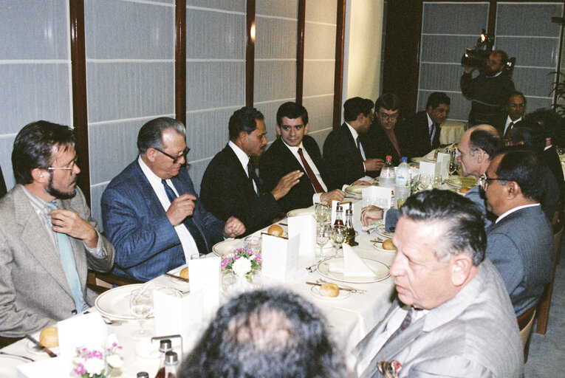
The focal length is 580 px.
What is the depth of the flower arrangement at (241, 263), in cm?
220.7
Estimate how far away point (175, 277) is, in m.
2.39
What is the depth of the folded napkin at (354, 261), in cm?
259.2
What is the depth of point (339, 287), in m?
2.42
